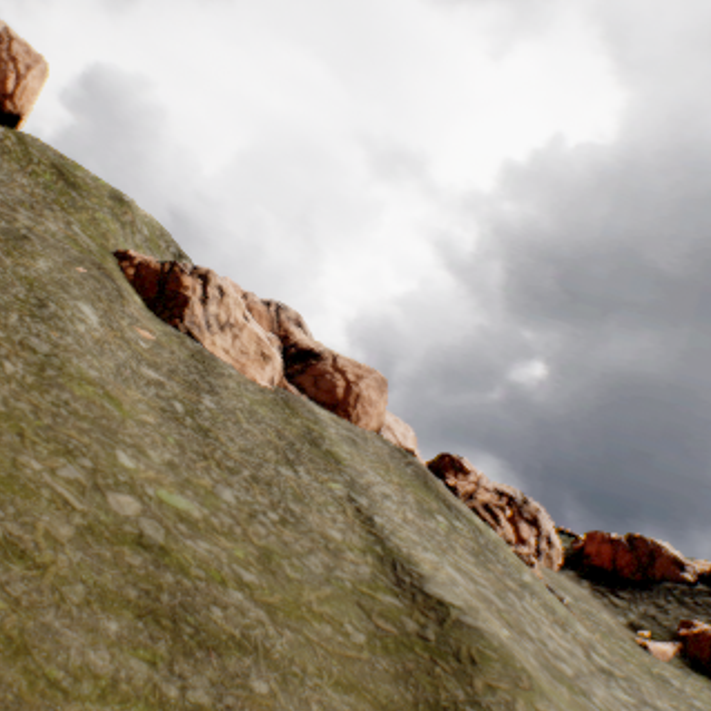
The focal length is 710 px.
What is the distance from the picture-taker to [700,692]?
146 feet

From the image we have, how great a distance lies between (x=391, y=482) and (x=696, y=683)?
20.9 meters

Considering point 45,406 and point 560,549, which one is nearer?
point 45,406

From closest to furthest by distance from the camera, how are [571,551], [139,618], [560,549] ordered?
[139,618], [560,549], [571,551]

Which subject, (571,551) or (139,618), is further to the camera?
(571,551)

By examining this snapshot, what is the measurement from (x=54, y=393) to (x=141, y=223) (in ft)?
164

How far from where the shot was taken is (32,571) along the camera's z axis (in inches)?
691

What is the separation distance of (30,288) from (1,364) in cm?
964

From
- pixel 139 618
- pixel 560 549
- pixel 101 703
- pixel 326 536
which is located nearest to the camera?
pixel 101 703

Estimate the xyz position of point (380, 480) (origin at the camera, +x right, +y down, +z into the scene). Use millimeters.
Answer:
(1142, 7016, 42880)

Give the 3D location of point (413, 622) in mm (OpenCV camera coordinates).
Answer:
(1791, 9046, 26116)

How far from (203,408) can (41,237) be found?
18.7m

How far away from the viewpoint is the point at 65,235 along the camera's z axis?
51.3 metres

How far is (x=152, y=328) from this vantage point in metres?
46.4

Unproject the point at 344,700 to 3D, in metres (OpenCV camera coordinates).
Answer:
(-0.45, 8.87, 19.73)

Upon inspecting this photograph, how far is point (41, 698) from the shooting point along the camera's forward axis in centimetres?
1422

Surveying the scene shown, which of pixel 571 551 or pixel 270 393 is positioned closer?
pixel 270 393

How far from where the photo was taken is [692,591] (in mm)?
59751

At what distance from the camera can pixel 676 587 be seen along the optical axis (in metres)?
60.4

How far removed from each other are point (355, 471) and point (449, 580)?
11.6 m

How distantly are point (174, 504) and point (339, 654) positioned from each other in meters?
7.62

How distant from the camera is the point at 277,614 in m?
22.4

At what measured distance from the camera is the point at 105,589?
61.7ft
